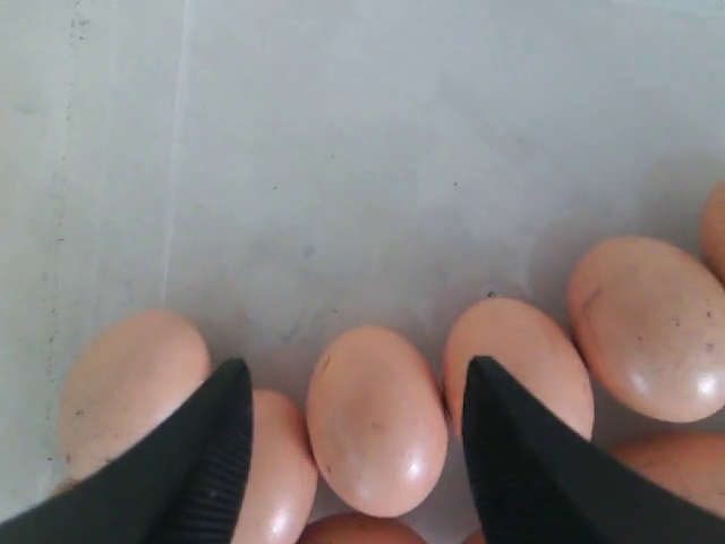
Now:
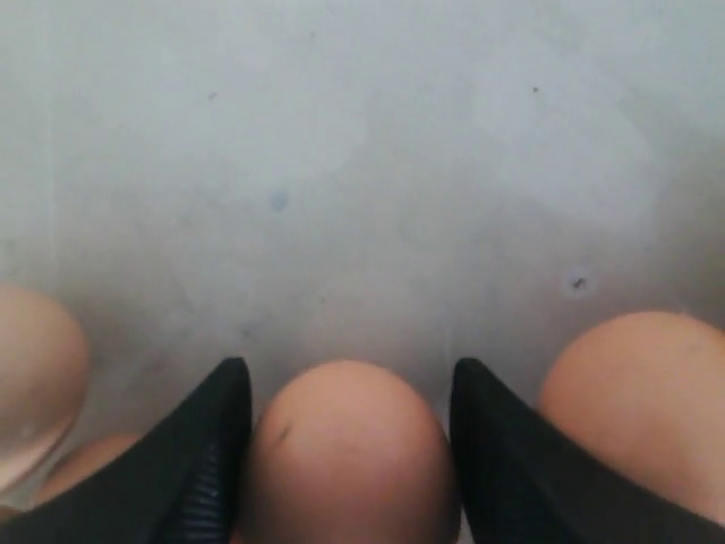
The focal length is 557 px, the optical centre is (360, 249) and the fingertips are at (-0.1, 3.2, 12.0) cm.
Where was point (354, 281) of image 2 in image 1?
[355, 297]
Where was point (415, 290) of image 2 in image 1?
[392, 300]
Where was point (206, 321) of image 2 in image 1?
[259, 331]
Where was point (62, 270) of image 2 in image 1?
[167, 298]
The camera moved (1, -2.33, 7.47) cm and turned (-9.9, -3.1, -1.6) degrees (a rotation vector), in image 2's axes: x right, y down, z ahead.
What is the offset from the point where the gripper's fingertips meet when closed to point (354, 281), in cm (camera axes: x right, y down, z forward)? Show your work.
Same point in image 1: (355, 297)
Lens distortion: small
With the camera's turn undone = (355, 297) rotated by (9.9, 3.1, 1.6) degrees = (385, 201)
Parallax in y = 201 − 281 = -80 px
Pixels from centre = 201 − 249 = -48 px
Depth = (focal length × move down − pixels from centre × move ahead) / parallax = (557 × (-2.33) − (-48) × 7.47) / (-80) = (-1297.81 − (-358.56)) / (-80) = -939.25 / (-80) = 11.7 cm
Right of the camera = (x − centre x) × depth / focal length = (354 − 360) × 11.7 / 557 = -0.1 cm
Down from the camera = (y − centre y) × depth / focal length = (281 − 249) × 11.7 / 557 = 0.7 cm
From the fingertips = (right, down, depth) − fingertips = (-0.1, 0.7, 11.7) − (-0.1, 3.2, 12.0) = (0.0, -2.5, -0.3) cm
Between the fingers? no
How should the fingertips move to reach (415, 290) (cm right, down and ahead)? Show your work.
Same point in image 1: (392, 300)
Lens distortion: small
With the camera's turn undone = (392, 300) rotated by (9.9, 3.1, 1.6) degrees = (422, 205)
Parallax in y = 205 − 290 = -85 px
Pixels from centre = 205 − 249 = -44 px
Depth = (focal length × move down − pixels from centre × move ahead) / parallax = (557 × (-2.33) − (-44) × 7.47) / (-85) = (-1297.81 − (-328.68)) / (-85) = -969.13 / (-85) = 11.4 cm
Right of the camera = (x − centre x) × depth / focal length = (415 − 360) × 11.4 / 557 = 1.1 cm
Down from the camera = (y − centre y) × depth / focal length = (290 − 249) × 11.4 / 557 = 0.8 cm
From the fingertips = (right, down, depth) − fingertips = (1.1, 0.8, 11.4) − (-0.1, 3.2, 12.0) = (1.2, -2.4, -0.6) cm
Between the fingers? no
